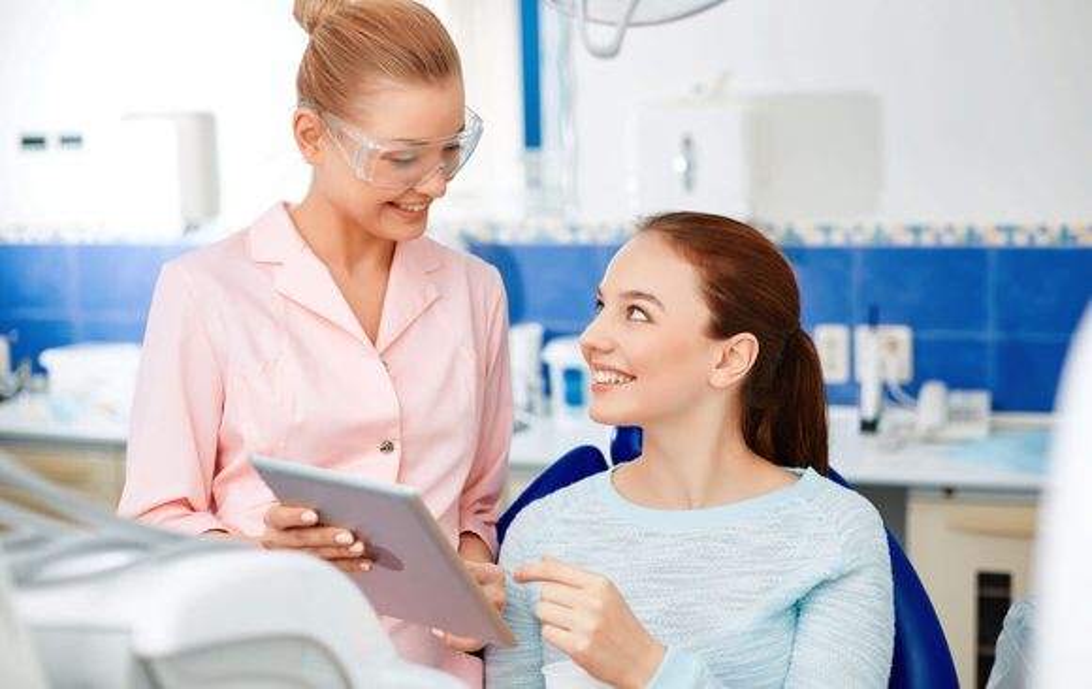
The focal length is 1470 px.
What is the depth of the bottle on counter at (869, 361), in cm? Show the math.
Endpoints: (868, 309), (875, 432)
True size ≈ 30.1 cm
Size in pixels = √((875 − 868)² + (432 − 309)²) = 123 px
Depth = focal length × true size / size in pixels = 1470 × 30.1 / 123 = 359.7 cm
